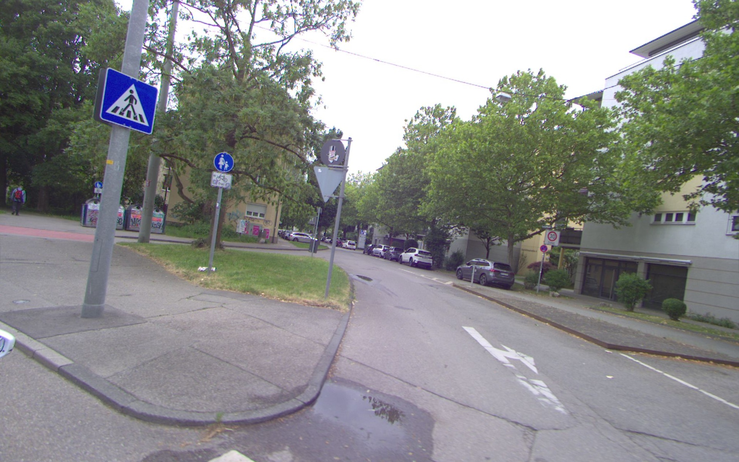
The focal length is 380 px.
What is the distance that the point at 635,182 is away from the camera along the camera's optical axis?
1332 cm

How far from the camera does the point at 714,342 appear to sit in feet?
40.0

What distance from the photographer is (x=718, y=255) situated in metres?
18.9

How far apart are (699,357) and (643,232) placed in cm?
1798

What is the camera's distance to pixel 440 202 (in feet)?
86.3

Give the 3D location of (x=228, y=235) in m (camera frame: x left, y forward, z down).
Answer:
(11.51, 30.58, -0.45)

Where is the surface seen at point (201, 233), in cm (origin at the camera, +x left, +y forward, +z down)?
(1280, 2856, -57)

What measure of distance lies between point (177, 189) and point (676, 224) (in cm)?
3669

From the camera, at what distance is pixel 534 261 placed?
40929 millimetres

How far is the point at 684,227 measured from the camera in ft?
67.6

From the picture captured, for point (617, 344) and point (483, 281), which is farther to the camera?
point (483, 281)

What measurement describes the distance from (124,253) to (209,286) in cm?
639

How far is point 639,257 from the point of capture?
74.7ft

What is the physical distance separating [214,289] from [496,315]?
7527 mm

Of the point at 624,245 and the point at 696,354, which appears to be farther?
the point at 624,245

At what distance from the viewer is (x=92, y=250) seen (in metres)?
12.1

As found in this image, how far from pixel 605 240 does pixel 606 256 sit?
4.10 feet

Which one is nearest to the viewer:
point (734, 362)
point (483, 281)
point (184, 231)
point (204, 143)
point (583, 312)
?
point (734, 362)

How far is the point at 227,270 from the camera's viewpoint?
985cm

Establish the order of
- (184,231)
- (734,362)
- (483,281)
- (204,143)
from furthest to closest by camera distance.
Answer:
(184,231)
(483,281)
(204,143)
(734,362)

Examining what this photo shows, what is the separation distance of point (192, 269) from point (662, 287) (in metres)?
57.4

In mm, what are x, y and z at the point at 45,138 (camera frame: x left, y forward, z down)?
(23342, 27200, -7061)

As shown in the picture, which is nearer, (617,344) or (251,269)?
(617,344)
